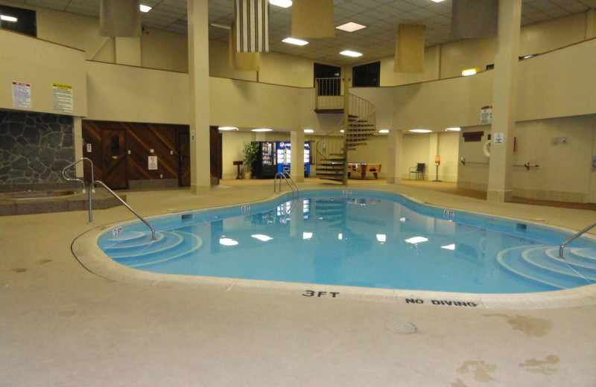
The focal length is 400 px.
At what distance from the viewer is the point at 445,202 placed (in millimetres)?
9469

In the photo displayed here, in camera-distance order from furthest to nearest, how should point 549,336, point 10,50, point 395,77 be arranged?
1. point 395,77
2. point 10,50
3. point 549,336

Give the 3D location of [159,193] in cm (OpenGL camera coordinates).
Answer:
(-377, -1, -1084)

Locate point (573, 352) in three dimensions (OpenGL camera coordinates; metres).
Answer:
(1.51, -0.87, -2.18)

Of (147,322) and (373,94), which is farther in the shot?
(373,94)

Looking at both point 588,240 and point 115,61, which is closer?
point 588,240

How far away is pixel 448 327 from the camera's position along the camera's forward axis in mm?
2492

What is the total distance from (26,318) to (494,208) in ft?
27.2

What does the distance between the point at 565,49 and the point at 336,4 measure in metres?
6.15

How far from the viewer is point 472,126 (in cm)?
1259

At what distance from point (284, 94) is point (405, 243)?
378 inches

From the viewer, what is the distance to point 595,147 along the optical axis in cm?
927

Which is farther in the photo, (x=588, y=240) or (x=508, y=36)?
(x=508, y=36)

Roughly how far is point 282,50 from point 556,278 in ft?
47.7

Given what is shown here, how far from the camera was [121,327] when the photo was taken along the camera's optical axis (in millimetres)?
2457

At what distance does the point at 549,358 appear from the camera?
83.0 inches

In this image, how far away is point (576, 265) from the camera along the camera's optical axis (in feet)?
15.2

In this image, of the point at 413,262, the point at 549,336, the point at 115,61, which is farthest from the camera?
the point at 115,61

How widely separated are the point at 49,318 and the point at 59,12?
12.8 m

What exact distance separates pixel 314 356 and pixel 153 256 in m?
3.65

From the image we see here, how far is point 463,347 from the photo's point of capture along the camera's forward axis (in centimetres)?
224

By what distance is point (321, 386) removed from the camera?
1.85 m

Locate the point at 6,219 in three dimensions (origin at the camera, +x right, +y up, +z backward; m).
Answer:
(-4.73, -0.42, -6.45)
